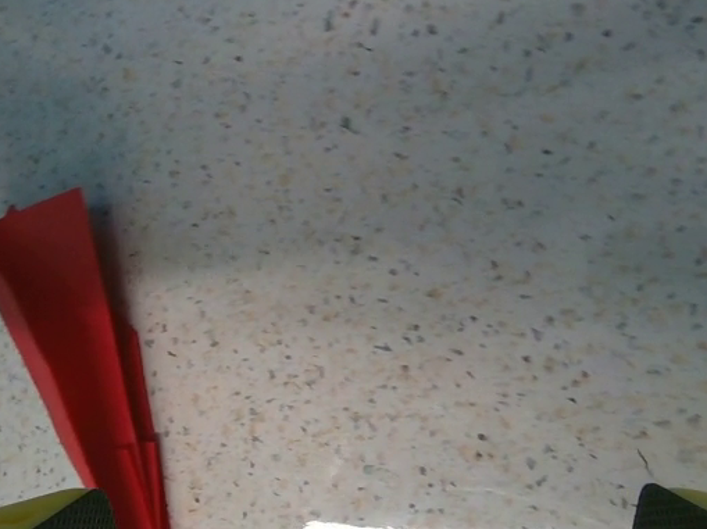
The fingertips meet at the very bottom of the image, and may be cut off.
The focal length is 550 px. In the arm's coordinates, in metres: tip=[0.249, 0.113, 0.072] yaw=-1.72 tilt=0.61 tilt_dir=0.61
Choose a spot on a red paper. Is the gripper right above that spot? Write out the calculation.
Red paper: at (36, 253)
Going straight down, the gripper lands at: (476, 431)
Gap right in the image: about -0.171 m
Gap up in the image: about 0.056 m
Image right, in the arm's axes = (cos(yaw), sin(yaw)) = (cos(-1.72), sin(-1.72)) = (-0.149, -0.989)
Image up, in the arm's axes = (-sin(yaw), cos(yaw)) = (0.989, -0.149)
Move = gap right * image right + gap up * image up = -0.171 * (-0.149, -0.989) + 0.056 * (0.989, -0.149) = (0.081, 0.161) m
New position = tip + move = (0.249, 0.113) + (0.081, 0.161) = (0.330, 0.274) m
Length of the move = sqrt(0.081^2 + 0.161^2) = 0.180 m
Lined up (within 0.02 m)? 0.180 >= 0.02, so no
